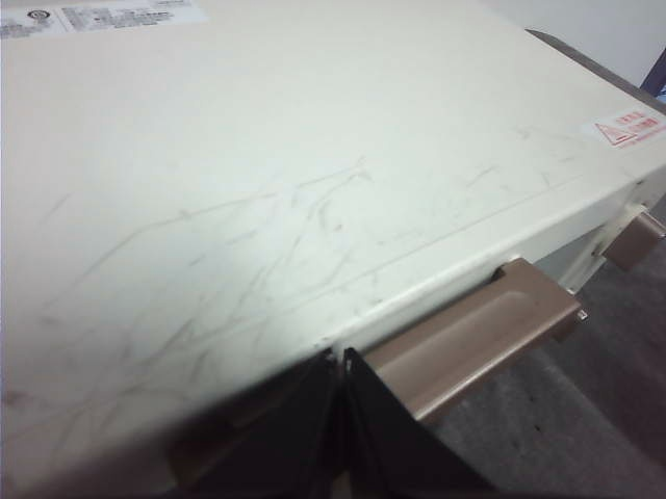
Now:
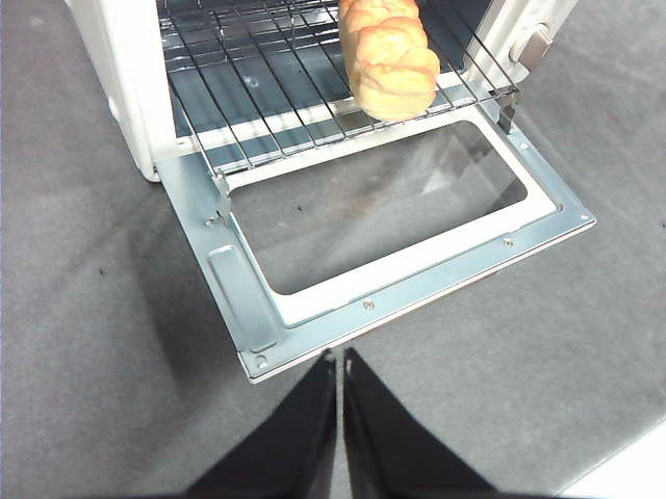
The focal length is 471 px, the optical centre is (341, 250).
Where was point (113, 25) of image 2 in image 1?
out of view
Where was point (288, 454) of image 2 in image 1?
on the gripper
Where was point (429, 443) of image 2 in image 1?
on the gripper
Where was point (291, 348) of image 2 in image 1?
out of view
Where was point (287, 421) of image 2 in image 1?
on the gripper
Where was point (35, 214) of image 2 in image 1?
out of view
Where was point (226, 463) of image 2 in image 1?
on the gripper
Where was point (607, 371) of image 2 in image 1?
out of view
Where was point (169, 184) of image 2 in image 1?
out of view
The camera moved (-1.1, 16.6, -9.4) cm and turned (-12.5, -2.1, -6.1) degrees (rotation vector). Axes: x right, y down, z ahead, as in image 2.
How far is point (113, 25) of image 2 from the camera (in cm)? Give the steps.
Same point in image 1: out of view, so can't triangulate
Estimated depth ≈ 22.1 cm
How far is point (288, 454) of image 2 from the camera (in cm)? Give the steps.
Same point in image 1: it moves with the camera, so can't triangulate
Estimated depth ≈ 7.4 cm
